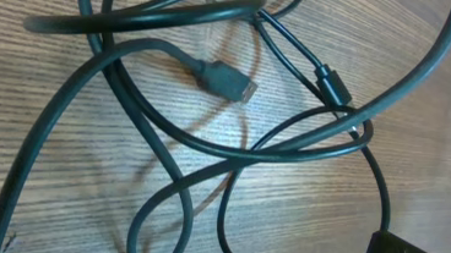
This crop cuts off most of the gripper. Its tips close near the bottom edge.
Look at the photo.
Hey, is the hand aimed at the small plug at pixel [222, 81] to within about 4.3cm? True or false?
true
